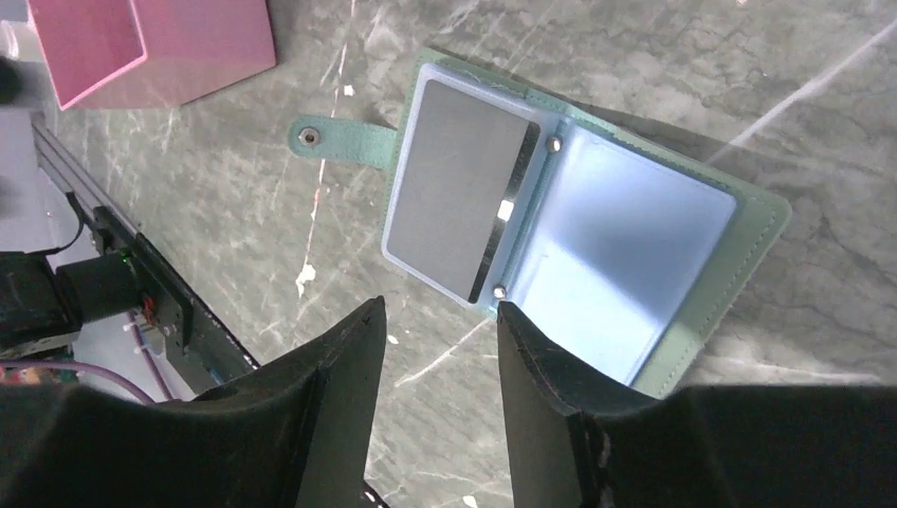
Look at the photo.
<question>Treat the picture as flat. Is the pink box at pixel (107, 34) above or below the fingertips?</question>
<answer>Above</answer>
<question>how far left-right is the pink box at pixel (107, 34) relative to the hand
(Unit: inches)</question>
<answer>Left: 9.4 in</answer>
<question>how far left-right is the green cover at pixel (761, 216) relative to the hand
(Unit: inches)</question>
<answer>Right: 3.8 in</answer>
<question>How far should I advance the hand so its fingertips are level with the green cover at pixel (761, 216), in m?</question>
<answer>0.013 m</answer>
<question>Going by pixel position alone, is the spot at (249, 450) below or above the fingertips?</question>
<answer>Below</answer>
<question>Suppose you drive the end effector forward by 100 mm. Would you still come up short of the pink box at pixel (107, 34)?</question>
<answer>Yes</answer>
